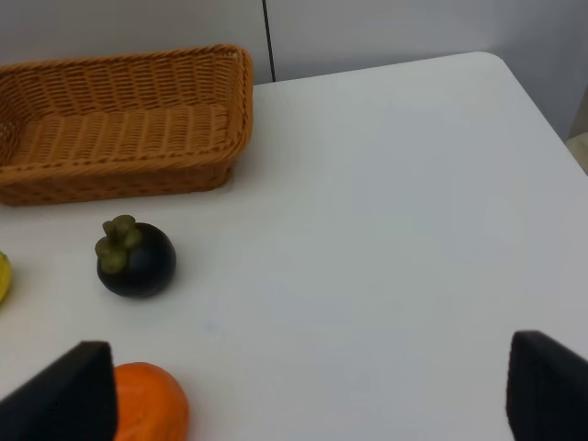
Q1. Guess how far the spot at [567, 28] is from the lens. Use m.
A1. I'd say 0.707 m.

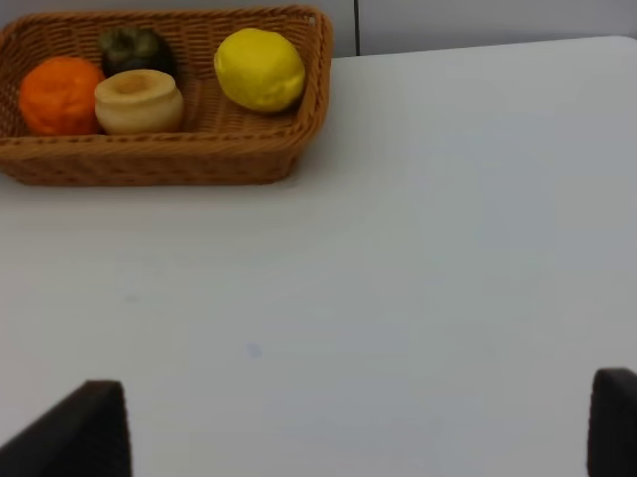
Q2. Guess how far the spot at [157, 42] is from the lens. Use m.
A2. I'd say 0.607 m.

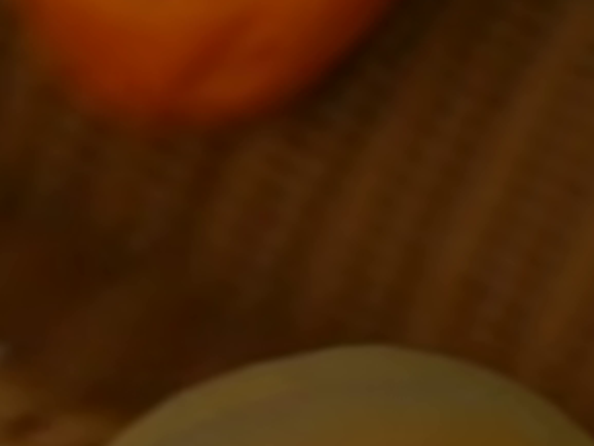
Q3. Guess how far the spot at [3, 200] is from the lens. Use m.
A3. I'd say 0.263 m.

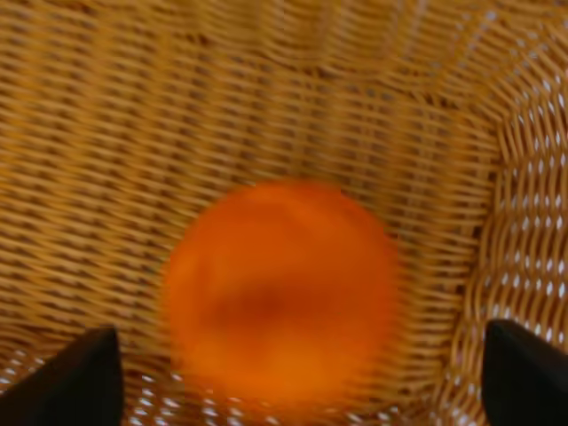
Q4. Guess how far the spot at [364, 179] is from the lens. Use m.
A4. I'd say 0.230 m.

